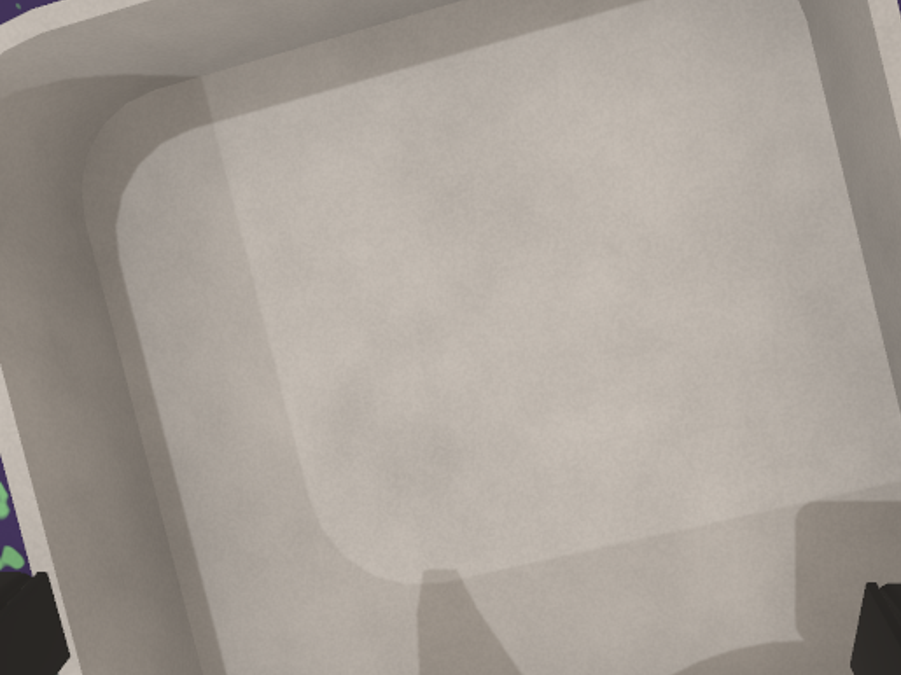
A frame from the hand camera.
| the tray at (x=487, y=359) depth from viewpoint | 7 inches |
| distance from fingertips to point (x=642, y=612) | 4 inches |
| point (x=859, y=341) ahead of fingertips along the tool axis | 3 inches |
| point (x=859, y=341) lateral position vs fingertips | Right by 3 inches |
